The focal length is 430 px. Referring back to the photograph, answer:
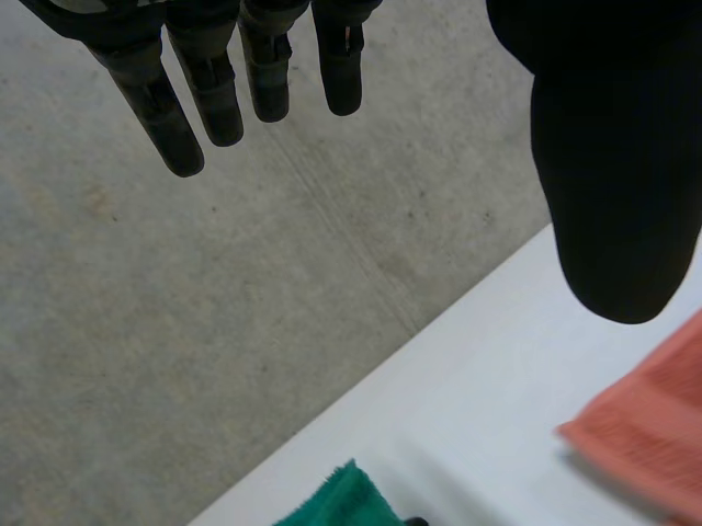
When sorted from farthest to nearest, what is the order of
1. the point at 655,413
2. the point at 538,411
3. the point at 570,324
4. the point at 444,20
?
the point at 444,20 → the point at 570,324 → the point at 538,411 → the point at 655,413

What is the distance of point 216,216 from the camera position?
0.583 metres

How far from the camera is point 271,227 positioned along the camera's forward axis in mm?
603

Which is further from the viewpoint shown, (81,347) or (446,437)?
(81,347)

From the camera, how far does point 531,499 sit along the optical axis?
0.263m

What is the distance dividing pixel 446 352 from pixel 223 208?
0.350 metres

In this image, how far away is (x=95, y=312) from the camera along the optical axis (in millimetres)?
537

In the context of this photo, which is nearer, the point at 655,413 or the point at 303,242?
the point at 655,413

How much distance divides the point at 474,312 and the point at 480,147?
0.939 ft

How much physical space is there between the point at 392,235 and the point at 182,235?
11.68 inches

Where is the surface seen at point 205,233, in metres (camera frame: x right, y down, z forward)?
(-0.197, -0.044, 0.578)

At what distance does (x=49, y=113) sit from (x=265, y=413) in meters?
0.475

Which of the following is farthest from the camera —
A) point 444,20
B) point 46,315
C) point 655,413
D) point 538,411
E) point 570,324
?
point 444,20

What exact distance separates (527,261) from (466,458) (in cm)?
38.1

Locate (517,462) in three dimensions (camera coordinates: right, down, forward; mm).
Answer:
(114, 136, 295)

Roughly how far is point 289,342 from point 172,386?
0.160 meters

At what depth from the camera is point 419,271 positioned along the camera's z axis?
66.1 centimetres

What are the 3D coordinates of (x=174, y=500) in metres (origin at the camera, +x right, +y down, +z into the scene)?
(-0.229, 0.302, 0.552)

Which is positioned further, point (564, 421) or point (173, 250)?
point (173, 250)

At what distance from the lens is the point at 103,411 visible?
1.754 feet

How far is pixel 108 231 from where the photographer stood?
1.789 feet

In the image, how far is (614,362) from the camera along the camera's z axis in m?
0.322

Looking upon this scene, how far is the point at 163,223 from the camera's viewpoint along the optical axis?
0.564 metres
